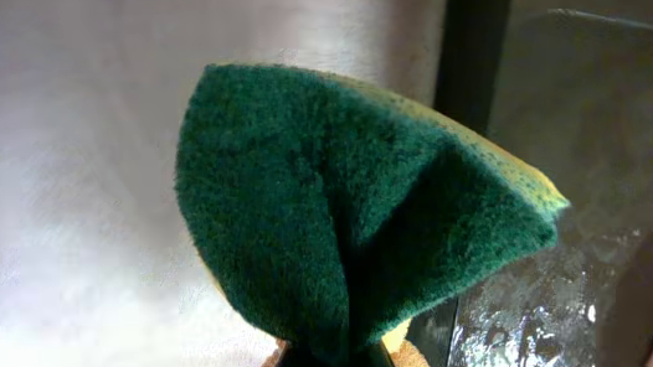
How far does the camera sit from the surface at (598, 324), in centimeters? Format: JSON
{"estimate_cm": 18}
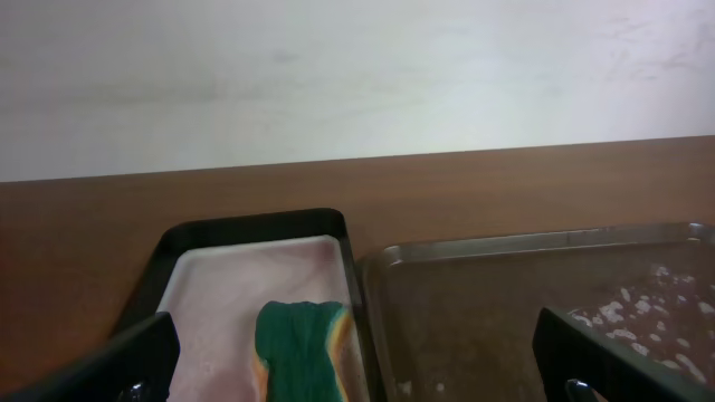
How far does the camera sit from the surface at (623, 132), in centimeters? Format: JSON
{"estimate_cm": 67}
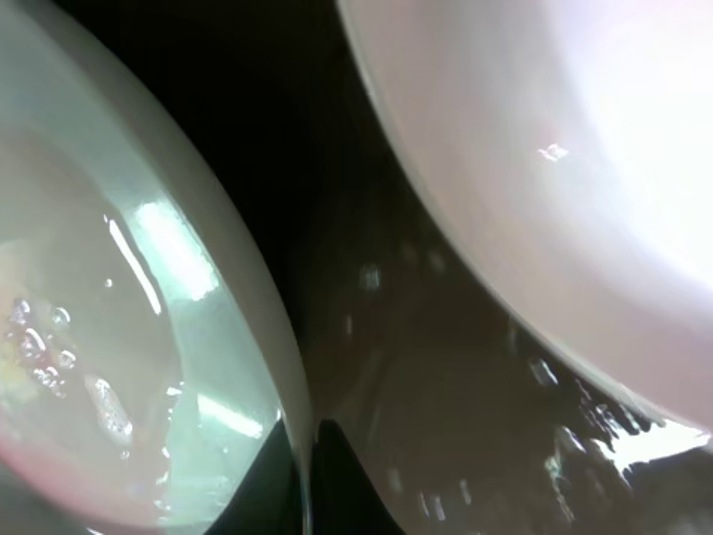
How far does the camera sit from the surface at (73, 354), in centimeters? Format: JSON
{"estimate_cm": 12}
